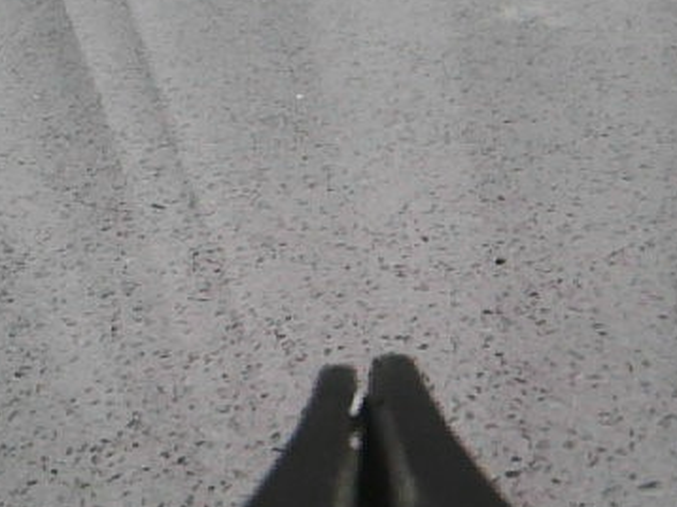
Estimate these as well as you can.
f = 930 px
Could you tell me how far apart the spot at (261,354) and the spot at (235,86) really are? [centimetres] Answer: Approx. 19.6 cm.
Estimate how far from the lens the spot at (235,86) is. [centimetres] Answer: Approx. 41.8 cm.
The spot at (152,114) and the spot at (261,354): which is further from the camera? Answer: The spot at (152,114).
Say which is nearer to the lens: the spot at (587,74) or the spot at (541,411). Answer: The spot at (541,411).
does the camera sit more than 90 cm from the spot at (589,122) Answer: No.
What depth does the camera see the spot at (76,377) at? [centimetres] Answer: Approx. 25.5 cm.
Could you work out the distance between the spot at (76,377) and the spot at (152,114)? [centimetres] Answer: Approx. 17.5 cm.
